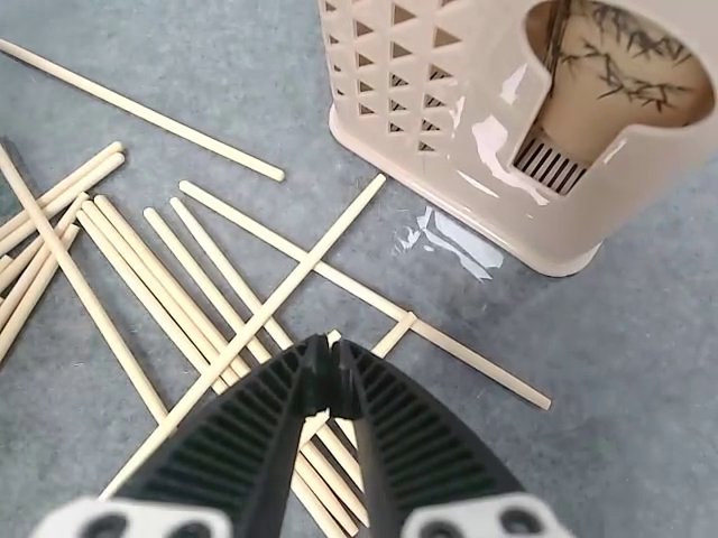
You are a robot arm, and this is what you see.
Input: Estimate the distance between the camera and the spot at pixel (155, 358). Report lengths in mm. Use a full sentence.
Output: The camera's distance to the spot at pixel (155, 358) comes out to 222 millimeters.
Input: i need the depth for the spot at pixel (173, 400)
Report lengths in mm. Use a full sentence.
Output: The camera is separated from the spot at pixel (173, 400) by 216 millimeters.
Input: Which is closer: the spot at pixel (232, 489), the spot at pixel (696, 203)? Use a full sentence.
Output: Of the spot at pixel (232, 489) and the spot at pixel (696, 203), the camera is closer to the spot at pixel (232, 489).
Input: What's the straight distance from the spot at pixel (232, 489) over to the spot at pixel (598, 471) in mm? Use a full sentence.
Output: In the real scene, the spot at pixel (232, 489) and the spot at pixel (598, 471) are separated by 176 millimeters, point to point.
